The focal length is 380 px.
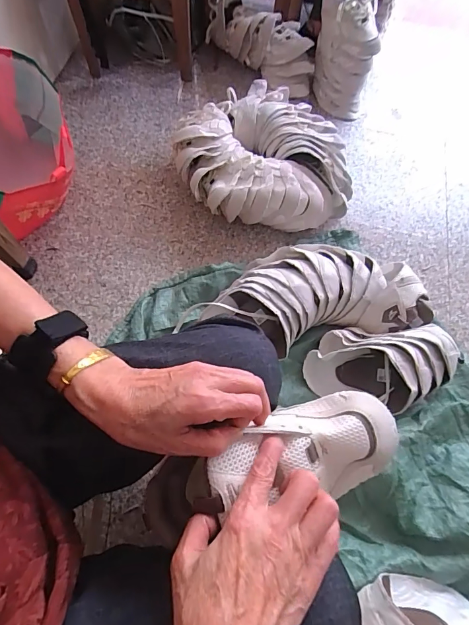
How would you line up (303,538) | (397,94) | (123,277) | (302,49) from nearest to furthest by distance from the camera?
(303,538) → (123,277) → (302,49) → (397,94)

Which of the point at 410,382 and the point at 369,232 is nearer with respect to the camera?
the point at 410,382

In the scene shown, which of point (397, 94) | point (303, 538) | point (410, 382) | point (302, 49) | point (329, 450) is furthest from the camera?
point (397, 94)

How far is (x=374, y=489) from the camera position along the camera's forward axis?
2.136ft

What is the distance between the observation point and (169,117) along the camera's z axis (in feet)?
3.237

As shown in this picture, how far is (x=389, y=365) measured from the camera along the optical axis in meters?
0.715

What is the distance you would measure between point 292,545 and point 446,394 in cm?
62.0

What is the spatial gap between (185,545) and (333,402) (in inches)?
7.15

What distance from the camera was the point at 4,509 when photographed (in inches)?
11.21

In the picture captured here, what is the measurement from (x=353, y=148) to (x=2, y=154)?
2.751ft

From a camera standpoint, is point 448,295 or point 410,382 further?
point 448,295

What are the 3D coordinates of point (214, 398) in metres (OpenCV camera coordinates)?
(-0.015, 0.063, 0.277)

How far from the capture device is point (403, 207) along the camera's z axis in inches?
36.45

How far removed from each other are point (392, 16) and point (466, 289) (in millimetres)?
834

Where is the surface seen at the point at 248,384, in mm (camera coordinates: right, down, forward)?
(11, 57, 301)

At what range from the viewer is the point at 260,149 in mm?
861

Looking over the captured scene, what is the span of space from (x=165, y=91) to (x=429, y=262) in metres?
0.819

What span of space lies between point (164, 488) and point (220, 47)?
1.115 m

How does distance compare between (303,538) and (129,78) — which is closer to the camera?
(303,538)

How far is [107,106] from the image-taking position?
3.264 feet

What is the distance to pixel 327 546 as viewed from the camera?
27.6 centimetres

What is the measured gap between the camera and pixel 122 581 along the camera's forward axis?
1.040 ft

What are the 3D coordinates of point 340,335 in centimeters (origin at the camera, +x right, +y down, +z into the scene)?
(20.3, 4.4, 72.6)
